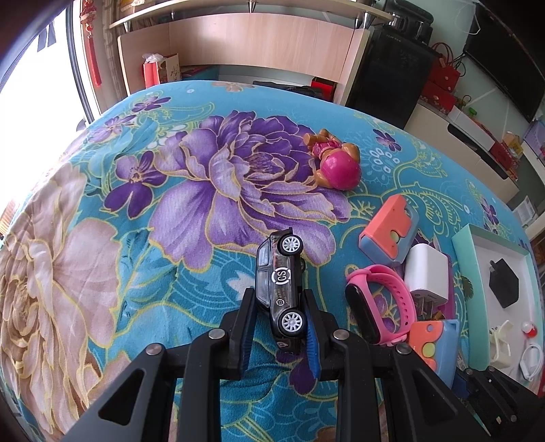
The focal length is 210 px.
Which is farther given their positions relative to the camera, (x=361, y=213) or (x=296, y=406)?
(x=361, y=213)

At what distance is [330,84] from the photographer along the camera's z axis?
3.353 feet

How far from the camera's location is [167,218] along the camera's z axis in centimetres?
14.8

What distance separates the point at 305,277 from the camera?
140mm

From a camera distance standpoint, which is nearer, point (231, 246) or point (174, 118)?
point (231, 246)

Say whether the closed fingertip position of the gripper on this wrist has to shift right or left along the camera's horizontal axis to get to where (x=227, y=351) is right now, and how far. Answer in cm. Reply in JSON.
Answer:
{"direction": "left", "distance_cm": 2.0}

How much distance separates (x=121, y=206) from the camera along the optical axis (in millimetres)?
146

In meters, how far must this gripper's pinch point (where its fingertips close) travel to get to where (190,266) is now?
0.060

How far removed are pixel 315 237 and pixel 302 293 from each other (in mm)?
55

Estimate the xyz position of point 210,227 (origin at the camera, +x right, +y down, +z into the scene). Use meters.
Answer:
(-0.049, -0.009, 0.149)

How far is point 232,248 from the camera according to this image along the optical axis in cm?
14.3

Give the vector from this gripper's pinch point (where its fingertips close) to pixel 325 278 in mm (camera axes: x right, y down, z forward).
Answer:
(34, -8, 11)

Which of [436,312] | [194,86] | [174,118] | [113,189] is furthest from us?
[194,86]

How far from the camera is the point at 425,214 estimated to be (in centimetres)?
19.3

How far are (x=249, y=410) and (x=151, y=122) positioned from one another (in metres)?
0.322

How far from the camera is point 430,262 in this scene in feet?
0.440

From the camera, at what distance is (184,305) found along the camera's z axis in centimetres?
11.9

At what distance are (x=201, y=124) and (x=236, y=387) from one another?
0.861 feet

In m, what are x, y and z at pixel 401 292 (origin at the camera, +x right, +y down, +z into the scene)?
(0.096, 0.040, 0.136)

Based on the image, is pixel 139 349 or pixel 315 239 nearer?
pixel 139 349

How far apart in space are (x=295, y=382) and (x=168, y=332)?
0.083 m

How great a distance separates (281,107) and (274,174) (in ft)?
0.469

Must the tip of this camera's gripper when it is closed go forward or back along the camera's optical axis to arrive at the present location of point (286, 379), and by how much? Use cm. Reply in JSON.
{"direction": "back", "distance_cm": 2.8}

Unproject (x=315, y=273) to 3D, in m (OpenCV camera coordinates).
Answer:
(0.027, 0.023, 0.142)

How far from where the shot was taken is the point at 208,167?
17.7 cm

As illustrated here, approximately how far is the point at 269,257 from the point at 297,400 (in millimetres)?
89

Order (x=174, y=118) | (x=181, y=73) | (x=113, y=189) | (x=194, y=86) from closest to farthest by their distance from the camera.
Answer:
(x=113, y=189), (x=174, y=118), (x=194, y=86), (x=181, y=73)
